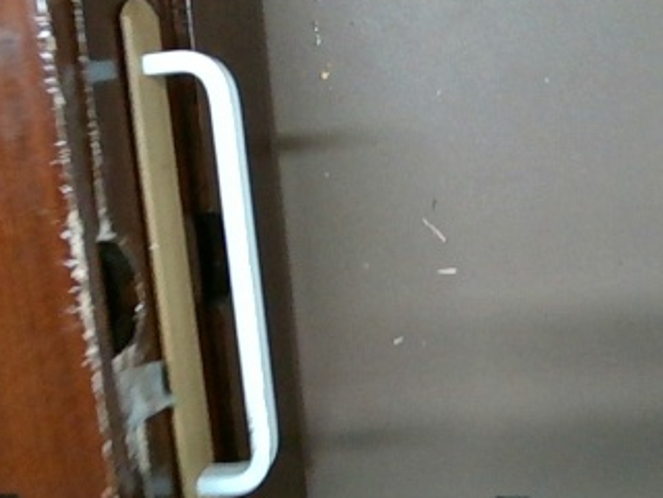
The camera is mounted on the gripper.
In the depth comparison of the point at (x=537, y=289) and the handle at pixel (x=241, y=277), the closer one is the handle at pixel (x=241, y=277).
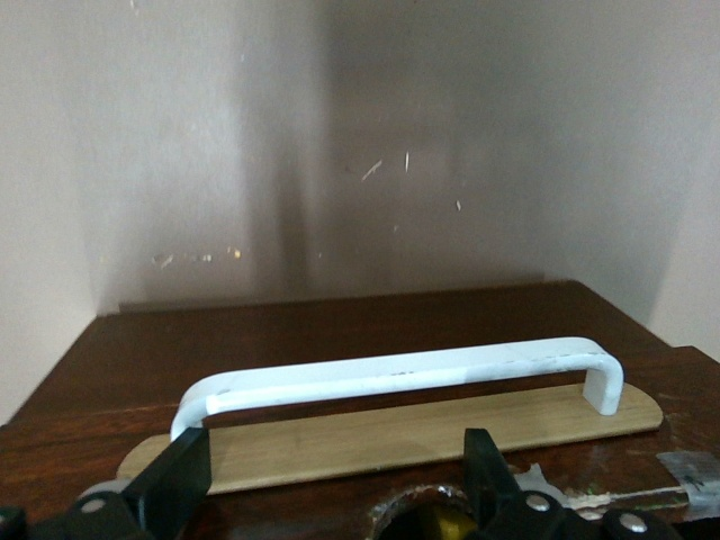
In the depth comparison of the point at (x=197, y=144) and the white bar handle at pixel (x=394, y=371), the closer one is the white bar handle at pixel (x=394, y=371).
